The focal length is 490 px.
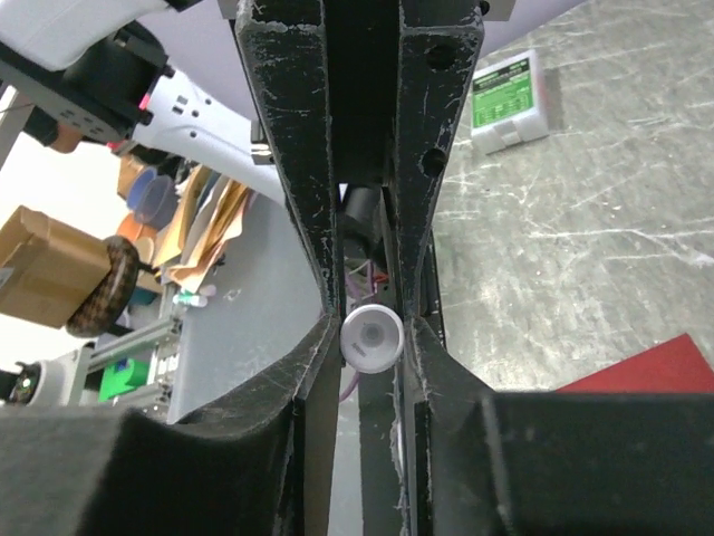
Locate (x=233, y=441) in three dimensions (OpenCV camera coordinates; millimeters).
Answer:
(-13, 18, 52)

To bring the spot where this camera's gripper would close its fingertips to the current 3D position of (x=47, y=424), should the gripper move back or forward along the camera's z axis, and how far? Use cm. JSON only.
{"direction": "back", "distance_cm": 11.5}

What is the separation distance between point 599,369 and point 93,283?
145.7cm

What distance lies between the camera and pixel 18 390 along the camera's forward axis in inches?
37.04

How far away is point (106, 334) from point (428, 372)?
5.398 ft

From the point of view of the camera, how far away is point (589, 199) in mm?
497

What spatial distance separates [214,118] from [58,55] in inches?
4.93

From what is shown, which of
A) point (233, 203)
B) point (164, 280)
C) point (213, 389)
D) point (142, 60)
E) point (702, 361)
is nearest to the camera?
point (702, 361)

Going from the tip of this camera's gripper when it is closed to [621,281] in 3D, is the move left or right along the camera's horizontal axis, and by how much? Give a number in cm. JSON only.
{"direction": "right", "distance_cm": 24.8}

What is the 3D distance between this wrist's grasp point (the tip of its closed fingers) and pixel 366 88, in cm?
7.4

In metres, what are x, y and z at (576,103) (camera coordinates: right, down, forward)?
(0.260, -0.195, 0.553)

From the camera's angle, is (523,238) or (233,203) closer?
(523,238)

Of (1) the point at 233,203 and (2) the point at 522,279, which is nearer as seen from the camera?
(2) the point at 522,279

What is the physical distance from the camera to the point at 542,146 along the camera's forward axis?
55.8 cm

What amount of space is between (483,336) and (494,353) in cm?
2.3

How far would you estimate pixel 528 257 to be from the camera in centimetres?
51.6

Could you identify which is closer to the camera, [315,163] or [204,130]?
[315,163]

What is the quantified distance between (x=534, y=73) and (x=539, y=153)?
3.73 inches

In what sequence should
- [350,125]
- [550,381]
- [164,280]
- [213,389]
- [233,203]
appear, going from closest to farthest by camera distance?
[350,125]
[550,381]
[213,389]
[233,203]
[164,280]

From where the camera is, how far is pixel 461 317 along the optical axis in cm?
54.0

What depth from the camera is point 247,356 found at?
0.740m

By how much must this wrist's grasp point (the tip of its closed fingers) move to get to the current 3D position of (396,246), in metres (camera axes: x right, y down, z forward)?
(0.007, -0.025, 0.011)

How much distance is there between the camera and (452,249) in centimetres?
58.3

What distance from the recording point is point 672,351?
15.55 inches

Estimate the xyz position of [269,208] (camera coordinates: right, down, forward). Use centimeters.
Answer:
(-15.0, -10.4, 85.6)

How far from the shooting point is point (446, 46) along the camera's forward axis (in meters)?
0.120

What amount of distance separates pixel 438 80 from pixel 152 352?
906mm
